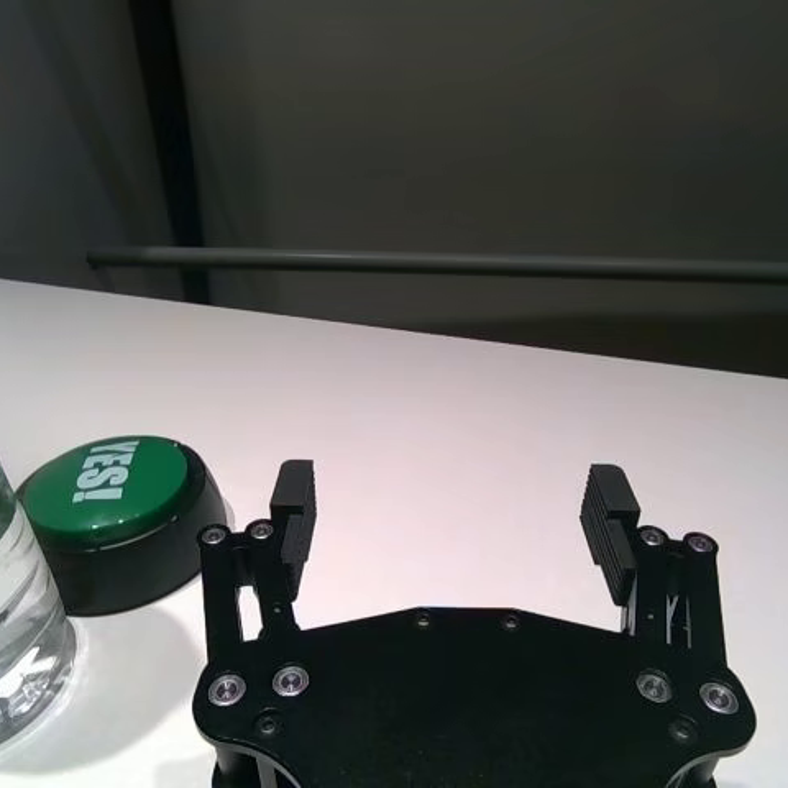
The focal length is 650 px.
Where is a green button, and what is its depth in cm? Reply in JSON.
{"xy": [114, 517], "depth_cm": 23.8}
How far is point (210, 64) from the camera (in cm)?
85.6
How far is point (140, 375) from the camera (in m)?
0.427
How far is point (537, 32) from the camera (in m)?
0.757
